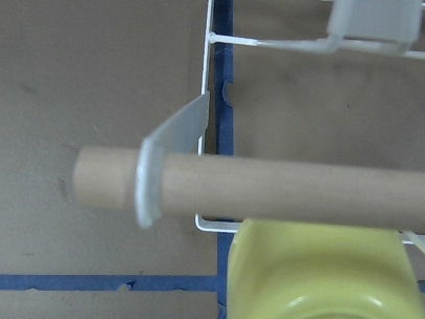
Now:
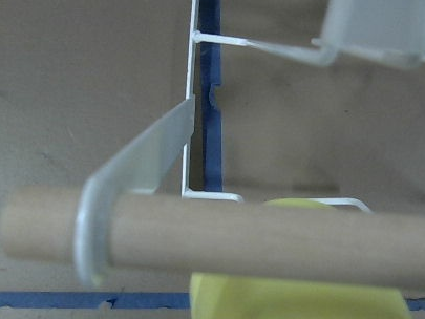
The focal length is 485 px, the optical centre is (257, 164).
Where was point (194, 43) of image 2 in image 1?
[209, 44]
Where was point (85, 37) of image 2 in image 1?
[109, 38]
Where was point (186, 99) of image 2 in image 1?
[202, 94]
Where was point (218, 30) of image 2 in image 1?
[231, 32]
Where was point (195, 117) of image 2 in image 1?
[209, 112]
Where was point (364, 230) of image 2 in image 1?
[362, 179]
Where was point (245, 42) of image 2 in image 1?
[255, 42]
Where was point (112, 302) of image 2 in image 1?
[131, 285]
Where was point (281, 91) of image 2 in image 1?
[288, 88]
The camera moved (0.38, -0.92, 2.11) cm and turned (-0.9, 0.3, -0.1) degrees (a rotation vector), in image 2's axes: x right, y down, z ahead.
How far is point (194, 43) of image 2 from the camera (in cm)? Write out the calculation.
Same point in image 1: (209, 44)
Lens distortion: small
Without the rotation = (209, 44) rotated by (0.9, -0.3, 0.1) degrees = (206, 36)
Shift in x = 206 - 194 = 12 px
Pixels from centre = 206 - 257 = -51 px
Depth = (focal length * move right - pixels from centre * move ahead) / shift = (485 * 0.38 - (-51) * 2.11) / 12 = (184.3 - (-107.61)) / 12 = 291.91 / 12 = 24.3 cm
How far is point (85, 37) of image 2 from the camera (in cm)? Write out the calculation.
Same point in image 1: (109, 38)
Lens distortion: small
Without the rotation = (109, 38) rotated by (0.9, -0.3, 0.1) degrees = (106, 29)
Shift in x = 106 - 85 = 21 px
Pixels from centre = 106 - 257 = -151 px
Depth = (focal length * move right - pixels from centre * move ahead) / shift = (485 * 0.38 - (-151) * 2.11) / 21 = (184.3 - (-318.61)) / 21 = 502.91 / 21 = 23.9 cm
